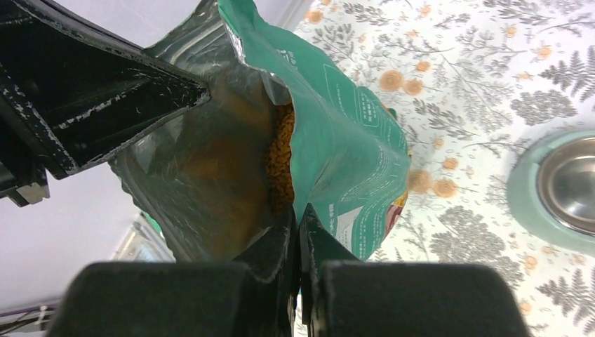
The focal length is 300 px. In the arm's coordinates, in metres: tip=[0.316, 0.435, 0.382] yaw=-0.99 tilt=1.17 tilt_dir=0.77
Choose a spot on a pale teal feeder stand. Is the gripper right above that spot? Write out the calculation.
Pale teal feeder stand: pixel (550, 191)
Spot straight below the gripper: (399, 237)
Gap right in the image ~ 0.197 m
Gap up in the image ~ 0.052 m
Image right, in the arm's axes = (cos(yaw), sin(yaw)) = (cos(-0.99), sin(-0.99)) = (0.549, -0.836)
Image up, in the arm's axes = (-sin(yaw), cos(yaw)) = (0.836, 0.549)
Move = gap right * image right + gap up * image up = 0.197 * (0.549, -0.836) + 0.052 * (0.836, 0.549) = (0.152, -0.136) m
Goal = tip + move = (0.316, 0.435) + (0.152, -0.136) = (0.468, 0.299) m
Distance to move = sqrt(0.152**2 + (-0.136)**2) = 0.204 m
Lined up (within 0.02 m)? 0.204 >= 0.02, so no
